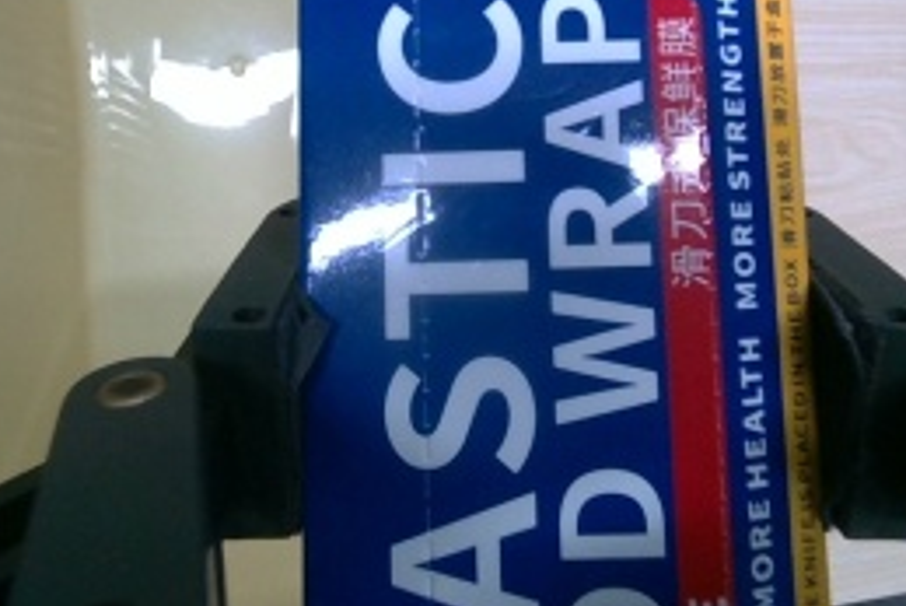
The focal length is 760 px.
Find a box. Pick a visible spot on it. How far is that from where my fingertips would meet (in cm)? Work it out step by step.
Where the fingertips would meet: at (526, 250), depth ≈ 11.4 cm
Box: at (561, 436), depth ≈ 7.9 cm
Forward = object depth - fingertip depth = 7.9 - 11.4 = -3.5 cm
Right of the fingertips ≈ 0.1 cm
Down from the fingertips ≈ 1.7 cm
Total distance = √(forward² + right² + down²) = √((-3.5)² + 0.1² + 1.7²) = 3.9 cm
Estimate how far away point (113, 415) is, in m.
0.064
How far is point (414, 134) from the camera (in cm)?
8.3
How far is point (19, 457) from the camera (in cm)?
25.8
